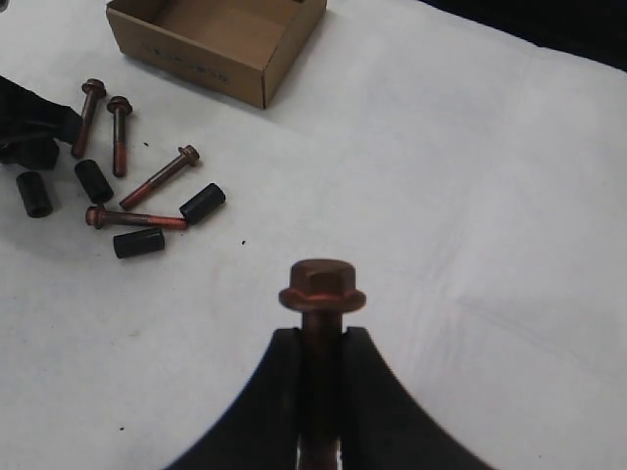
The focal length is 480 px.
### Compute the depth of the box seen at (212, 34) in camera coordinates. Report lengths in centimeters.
~46 centimeters

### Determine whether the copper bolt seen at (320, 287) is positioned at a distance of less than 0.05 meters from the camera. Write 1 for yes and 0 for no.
0

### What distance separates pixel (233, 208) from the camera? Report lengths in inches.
~15 inches

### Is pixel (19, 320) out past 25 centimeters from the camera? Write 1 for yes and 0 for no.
1

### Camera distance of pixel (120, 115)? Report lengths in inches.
~16 inches

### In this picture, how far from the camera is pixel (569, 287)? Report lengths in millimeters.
~384 millimeters

